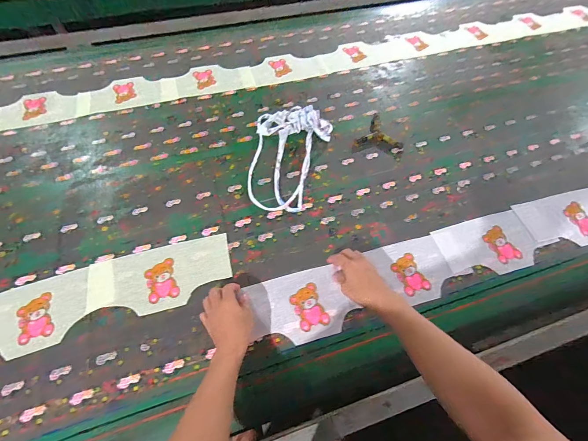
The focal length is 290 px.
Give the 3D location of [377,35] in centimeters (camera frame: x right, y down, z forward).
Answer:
(30.1, -66.6, 104.2)

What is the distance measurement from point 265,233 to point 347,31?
840mm

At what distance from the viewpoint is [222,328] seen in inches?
19.70

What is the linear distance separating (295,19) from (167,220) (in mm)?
906

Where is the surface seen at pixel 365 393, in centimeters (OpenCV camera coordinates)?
(13.2, 31.6, 52.8)

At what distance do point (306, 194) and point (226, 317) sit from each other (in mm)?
349

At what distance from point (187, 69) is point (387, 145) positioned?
675 mm

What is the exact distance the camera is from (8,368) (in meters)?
0.517

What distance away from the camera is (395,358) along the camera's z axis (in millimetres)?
539

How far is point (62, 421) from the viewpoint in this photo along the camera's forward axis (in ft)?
1.590

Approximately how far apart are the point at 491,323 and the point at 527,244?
0.711 feet

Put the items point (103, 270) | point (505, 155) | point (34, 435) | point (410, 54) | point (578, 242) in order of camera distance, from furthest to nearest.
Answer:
point (410, 54) > point (505, 155) > point (578, 242) > point (103, 270) > point (34, 435)

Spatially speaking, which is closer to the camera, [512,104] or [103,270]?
[103,270]

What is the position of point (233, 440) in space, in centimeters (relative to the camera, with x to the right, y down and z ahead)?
(-9.6, 35.2, 46.1)

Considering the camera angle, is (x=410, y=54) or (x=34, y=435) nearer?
(x=34, y=435)

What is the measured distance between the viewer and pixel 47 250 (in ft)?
2.074

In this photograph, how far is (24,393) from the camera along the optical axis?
50.0 cm

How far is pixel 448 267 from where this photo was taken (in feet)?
2.082

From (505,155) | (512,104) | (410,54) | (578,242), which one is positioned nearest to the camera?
(578,242)

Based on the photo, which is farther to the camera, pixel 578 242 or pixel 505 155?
pixel 505 155

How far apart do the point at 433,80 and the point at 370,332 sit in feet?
2.702

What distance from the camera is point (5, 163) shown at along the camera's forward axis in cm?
73.5

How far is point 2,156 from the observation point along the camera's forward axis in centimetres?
74.5
